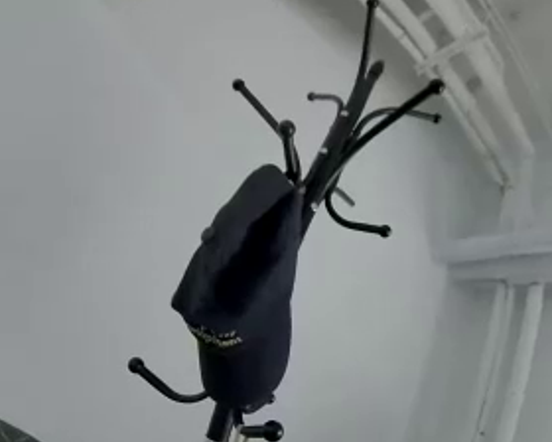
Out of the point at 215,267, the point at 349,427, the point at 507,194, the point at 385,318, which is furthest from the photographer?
the point at 507,194

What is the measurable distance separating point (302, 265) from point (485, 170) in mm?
1490

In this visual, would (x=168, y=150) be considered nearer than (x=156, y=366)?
No

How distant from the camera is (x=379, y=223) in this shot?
4.550 feet

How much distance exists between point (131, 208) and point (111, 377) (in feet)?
1.694

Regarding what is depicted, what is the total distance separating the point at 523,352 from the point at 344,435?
3.288 feet

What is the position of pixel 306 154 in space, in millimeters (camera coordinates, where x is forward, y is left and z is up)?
(1308, -119, 276)

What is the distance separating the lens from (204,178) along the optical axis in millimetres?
1116

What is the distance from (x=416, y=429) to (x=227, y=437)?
1393 mm

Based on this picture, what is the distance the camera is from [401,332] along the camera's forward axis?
129.0 cm

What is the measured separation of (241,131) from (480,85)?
4.257ft

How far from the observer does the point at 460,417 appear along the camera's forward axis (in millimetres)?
1055

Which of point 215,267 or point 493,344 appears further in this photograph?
point 493,344

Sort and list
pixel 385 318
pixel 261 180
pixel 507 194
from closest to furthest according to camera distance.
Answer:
pixel 261 180 → pixel 385 318 → pixel 507 194

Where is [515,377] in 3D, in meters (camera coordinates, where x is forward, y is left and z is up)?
(0.967, -1.125, -0.686)

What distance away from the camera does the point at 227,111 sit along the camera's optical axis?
1.217 metres

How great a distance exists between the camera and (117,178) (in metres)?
1.004

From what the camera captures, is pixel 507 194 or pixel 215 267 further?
pixel 507 194

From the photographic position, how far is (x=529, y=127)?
5.289ft

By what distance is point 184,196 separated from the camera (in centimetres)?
107.4

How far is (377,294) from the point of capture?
1281mm

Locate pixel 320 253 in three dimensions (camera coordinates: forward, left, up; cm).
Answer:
(121.2, -17.4, -12.6)

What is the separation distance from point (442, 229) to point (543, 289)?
677 millimetres
